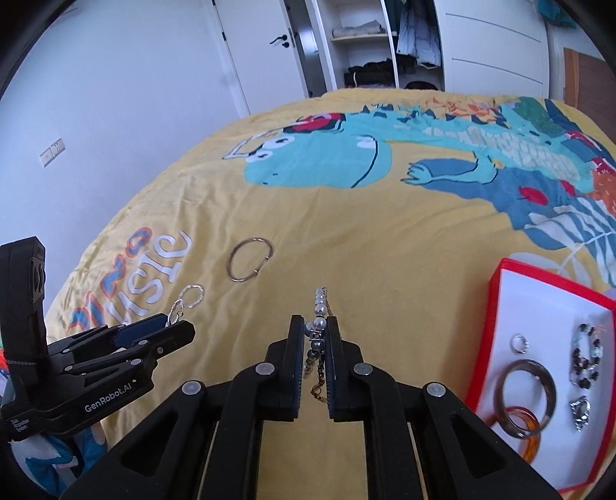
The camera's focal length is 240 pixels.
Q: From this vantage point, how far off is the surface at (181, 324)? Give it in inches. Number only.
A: 6.2
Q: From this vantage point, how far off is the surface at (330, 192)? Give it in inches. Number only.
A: 13.8
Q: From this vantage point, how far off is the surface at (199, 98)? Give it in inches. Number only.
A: 58.4
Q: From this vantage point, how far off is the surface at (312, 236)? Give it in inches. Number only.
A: 11.8
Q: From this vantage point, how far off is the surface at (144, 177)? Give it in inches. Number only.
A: 50.0
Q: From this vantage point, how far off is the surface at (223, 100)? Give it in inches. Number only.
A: 68.3
